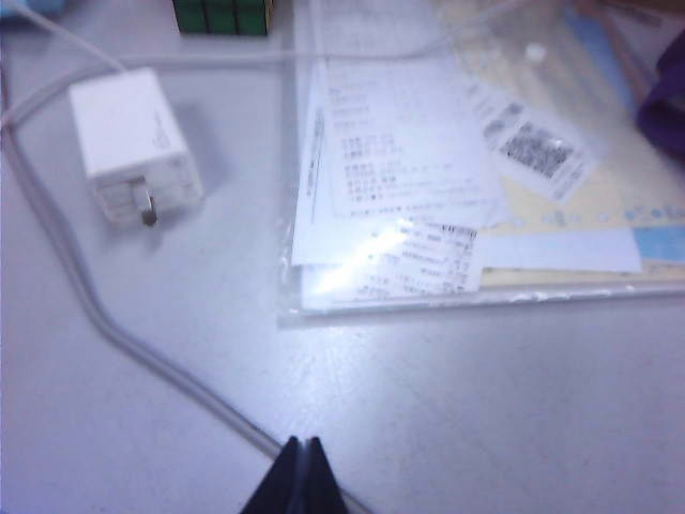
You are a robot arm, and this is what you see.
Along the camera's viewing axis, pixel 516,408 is 0.18 m out.
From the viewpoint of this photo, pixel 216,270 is 0.21 m away.
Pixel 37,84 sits 0.28 m from the camera.
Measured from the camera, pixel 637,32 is 0.33 m away.
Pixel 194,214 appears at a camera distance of 0.23 m.
